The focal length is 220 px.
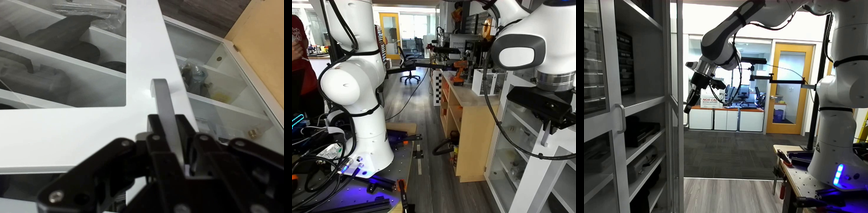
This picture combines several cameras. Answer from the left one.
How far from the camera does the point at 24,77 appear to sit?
57.1 centimetres

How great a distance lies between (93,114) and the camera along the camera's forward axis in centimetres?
19.2

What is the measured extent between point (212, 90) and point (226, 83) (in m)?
0.071

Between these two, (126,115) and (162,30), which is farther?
(162,30)

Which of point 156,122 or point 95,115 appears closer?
point 156,122

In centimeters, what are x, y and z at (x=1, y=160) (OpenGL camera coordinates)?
(-10.6, -4.0, -15.7)

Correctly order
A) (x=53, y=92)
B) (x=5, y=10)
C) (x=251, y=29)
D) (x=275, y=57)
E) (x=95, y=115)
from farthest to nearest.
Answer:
1. (x=251, y=29)
2. (x=275, y=57)
3. (x=5, y=10)
4. (x=53, y=92)
5. (x=95, y=115)

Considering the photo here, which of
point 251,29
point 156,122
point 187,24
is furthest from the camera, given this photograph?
point 187,24

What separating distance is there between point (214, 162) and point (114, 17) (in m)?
1.010

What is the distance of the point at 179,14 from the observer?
4.053 feet

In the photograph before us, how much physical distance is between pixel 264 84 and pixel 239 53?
262mm

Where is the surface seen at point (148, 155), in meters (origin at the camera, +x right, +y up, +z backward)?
(0.003, -0.025, -0.113)

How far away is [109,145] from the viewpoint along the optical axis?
0.117 metres

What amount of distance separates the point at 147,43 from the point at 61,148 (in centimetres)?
18.8

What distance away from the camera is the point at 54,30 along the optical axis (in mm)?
758

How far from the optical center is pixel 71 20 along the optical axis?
81.0cm

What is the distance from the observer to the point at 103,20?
910 millimetres

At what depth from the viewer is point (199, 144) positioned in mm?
124

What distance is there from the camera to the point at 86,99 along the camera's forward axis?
0.721m

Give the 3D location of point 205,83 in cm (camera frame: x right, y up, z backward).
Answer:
(29.1, 10.7, -103.0)

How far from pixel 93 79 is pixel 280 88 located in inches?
29.22

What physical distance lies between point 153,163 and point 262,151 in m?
0.062

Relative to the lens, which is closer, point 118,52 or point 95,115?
point 95,115
